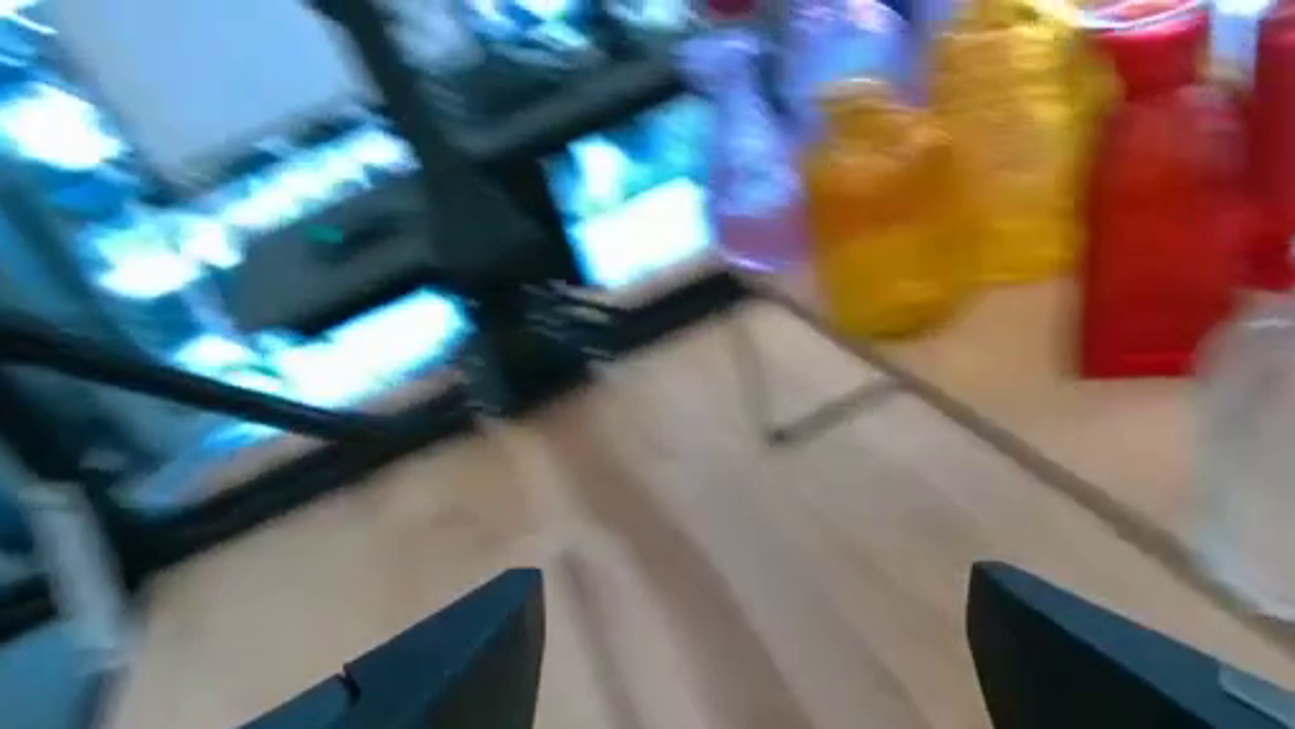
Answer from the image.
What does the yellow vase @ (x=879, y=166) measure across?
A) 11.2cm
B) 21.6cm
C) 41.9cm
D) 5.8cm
D
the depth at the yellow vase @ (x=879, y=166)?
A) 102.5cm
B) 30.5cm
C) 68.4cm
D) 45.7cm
B
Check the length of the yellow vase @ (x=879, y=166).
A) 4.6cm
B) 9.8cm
B
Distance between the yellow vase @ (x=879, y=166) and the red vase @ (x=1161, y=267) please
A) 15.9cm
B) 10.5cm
B
